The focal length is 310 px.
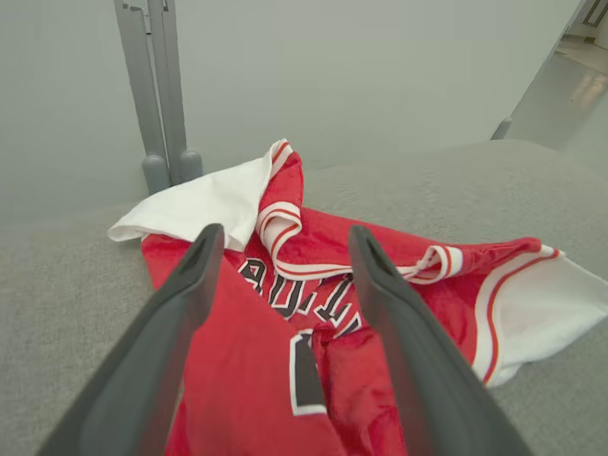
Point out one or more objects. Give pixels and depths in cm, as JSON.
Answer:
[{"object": "garment", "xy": [316, 278], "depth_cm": 21.8}]

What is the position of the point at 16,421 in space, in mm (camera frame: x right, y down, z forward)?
(-149, 102, 144)

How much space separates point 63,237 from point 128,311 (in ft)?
0.36

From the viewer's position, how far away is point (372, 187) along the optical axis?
1.241 ft

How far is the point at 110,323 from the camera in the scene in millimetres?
190

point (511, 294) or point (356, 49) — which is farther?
point (356, 49)

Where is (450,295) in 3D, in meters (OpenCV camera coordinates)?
(0.110, 0.051, 0.243)

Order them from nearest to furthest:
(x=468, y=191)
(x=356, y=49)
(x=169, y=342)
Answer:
(x=169, y=342) < (x=468, y=191) < (x=356, y=49)

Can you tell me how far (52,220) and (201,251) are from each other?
0.27 metres

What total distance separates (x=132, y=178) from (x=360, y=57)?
19.18 inches

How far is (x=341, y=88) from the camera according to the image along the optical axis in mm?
615

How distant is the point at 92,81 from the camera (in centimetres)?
41.0

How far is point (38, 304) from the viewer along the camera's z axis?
0.621ft

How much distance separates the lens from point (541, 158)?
0.55m

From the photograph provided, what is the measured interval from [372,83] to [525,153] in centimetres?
30.7

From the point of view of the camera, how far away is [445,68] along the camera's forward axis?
0.70m

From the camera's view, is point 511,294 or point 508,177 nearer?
point 511,294

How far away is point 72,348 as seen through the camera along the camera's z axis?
0.574ft
